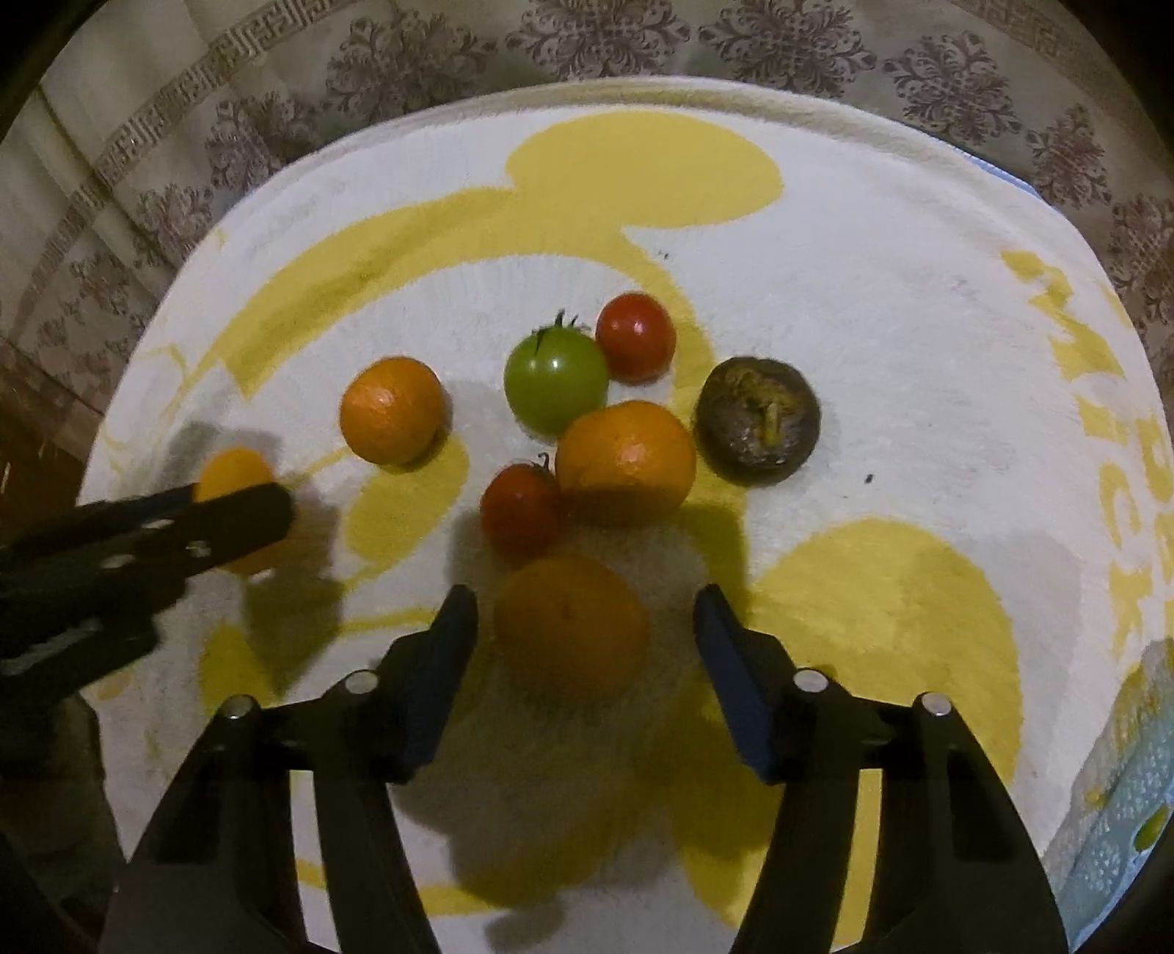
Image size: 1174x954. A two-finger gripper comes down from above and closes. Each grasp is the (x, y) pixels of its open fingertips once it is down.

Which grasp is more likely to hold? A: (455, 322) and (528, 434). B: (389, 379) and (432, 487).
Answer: B

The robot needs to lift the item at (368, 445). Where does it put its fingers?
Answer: [[386, 508], [415, 353]]

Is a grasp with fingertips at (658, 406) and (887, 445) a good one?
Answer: No

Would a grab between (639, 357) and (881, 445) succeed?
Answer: No

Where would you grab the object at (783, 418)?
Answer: [[753, 350], [756, 510]]

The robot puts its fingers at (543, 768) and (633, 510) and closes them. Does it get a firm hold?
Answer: No

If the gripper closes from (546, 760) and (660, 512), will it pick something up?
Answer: No

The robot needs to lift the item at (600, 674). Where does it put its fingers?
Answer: [[478, 619], [685, 630]]

